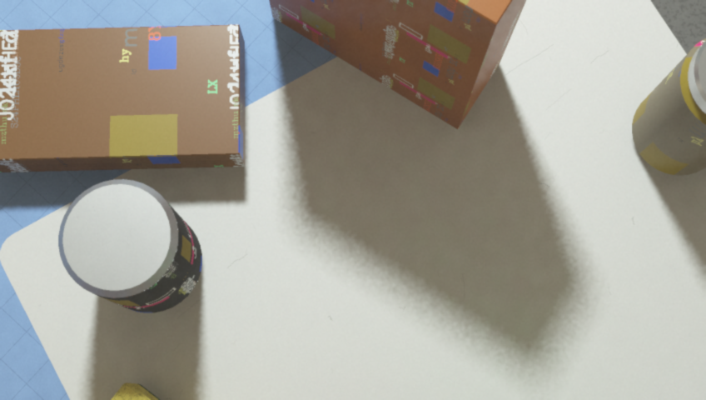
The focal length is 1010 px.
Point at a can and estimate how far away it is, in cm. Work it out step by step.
Location: (130, 247)
Endpoints: (88, 290), (172, 207)
Apparent size = sqrt((172 - 88)^2 + (290 - 207)^2) = 118 px
Real size: about 7.1 cm
Distance = focal length * real size / apparent size = 1010 * 7.1 / 118 = 60.8 cm
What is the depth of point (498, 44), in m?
0.632
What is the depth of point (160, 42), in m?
0.720
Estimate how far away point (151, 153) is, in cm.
70.4
